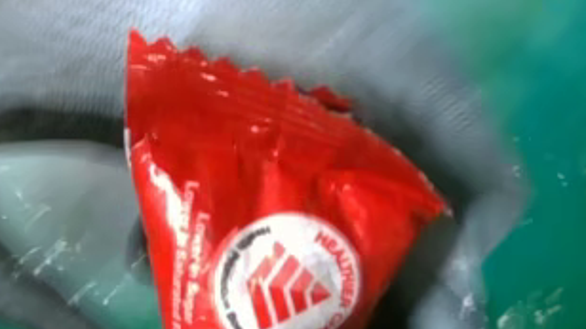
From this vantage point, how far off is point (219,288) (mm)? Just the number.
66
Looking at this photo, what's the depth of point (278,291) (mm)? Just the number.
66
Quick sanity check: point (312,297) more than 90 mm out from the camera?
Nope
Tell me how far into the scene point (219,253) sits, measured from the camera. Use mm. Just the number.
66
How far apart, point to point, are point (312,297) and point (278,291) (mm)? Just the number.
4
